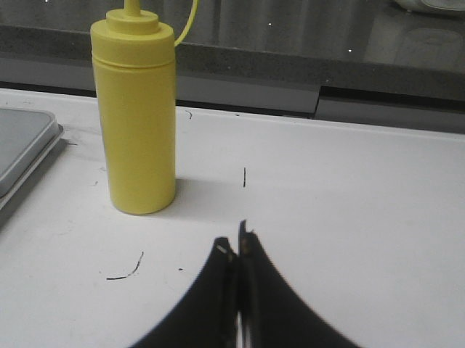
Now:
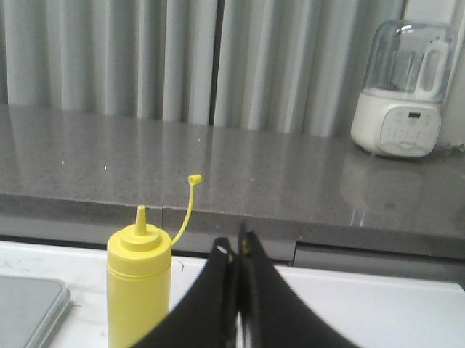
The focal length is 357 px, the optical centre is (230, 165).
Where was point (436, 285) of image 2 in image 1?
out of view
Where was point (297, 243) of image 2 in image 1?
[322, 89]
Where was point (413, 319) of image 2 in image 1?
[450, 165]
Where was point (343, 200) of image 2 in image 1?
[378, 45]
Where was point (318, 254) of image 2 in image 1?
[345, 103]
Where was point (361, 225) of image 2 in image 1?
[401, 64]
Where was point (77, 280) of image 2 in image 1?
[71, 122]
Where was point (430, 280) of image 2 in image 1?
out of view
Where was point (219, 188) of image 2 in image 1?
[231, 30]
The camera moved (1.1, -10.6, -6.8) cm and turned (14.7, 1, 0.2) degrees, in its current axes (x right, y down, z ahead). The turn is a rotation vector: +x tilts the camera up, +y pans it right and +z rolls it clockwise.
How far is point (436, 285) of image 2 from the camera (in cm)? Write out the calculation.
Match in image 1: out of view, so can't triangulate
Depth ≈ 60.6 cm
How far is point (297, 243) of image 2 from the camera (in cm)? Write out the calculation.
Match in image 1: (322, 89)
Lens distortion: small
Corrected for the turn = (322, 89) rotated by (-14.7, -1, -0.2) degrees = (313, 182)
Disparity in y = 182 - 243 = -61 px
Pixels from centre = 182 - 165 = 17 px
Depth = (focal length * move down - pixels from centre * move ahead) / disparity = (357 * (-10.6) - 17 * (-6.8)) / (-61) = (-3784.2 - (-115.6)) / (-61) = -3668.6 / (-61) = 60.1 cm
